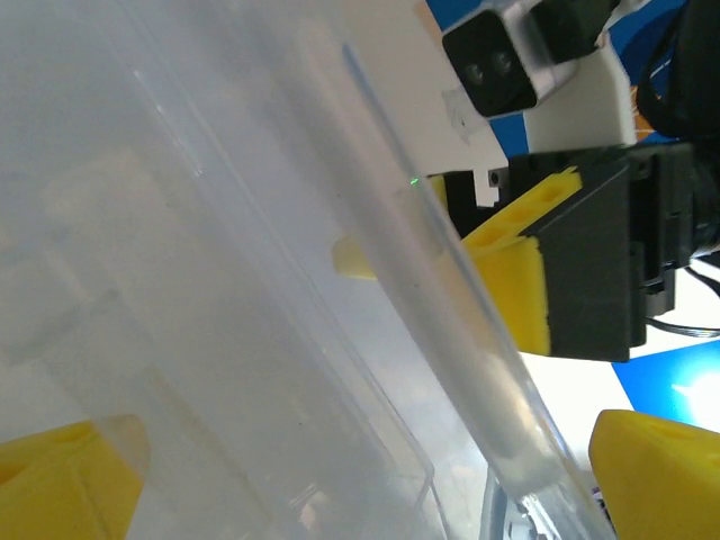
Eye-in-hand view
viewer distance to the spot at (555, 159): 173 mm
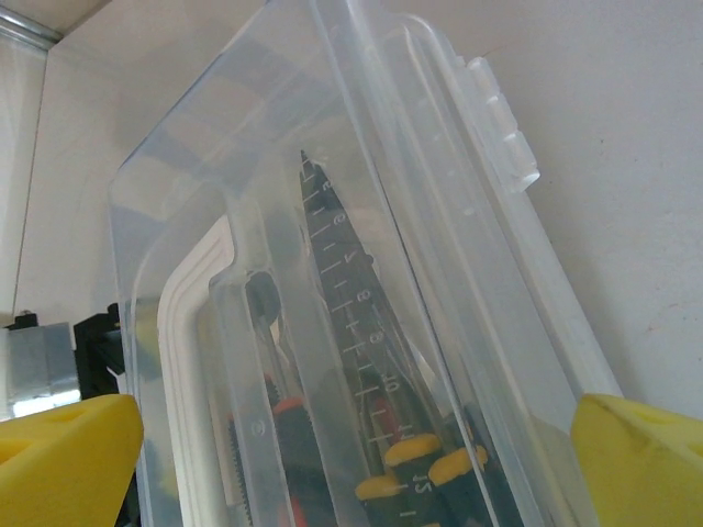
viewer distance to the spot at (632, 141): 175 mm
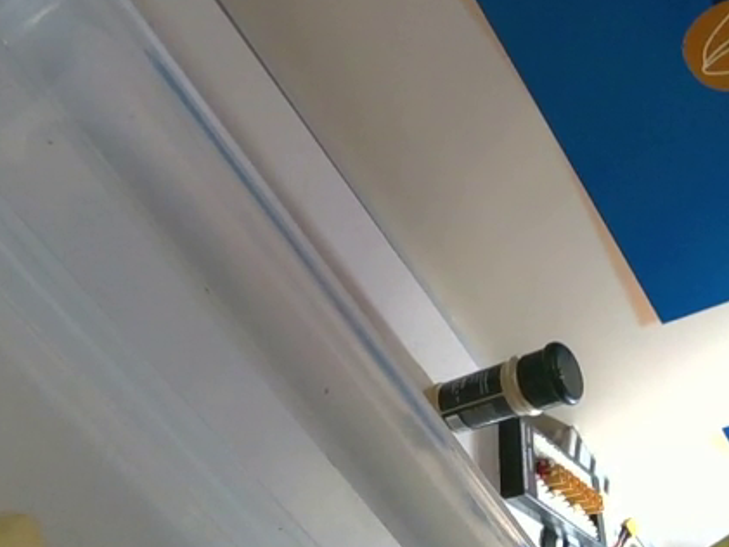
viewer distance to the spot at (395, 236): 609 mm
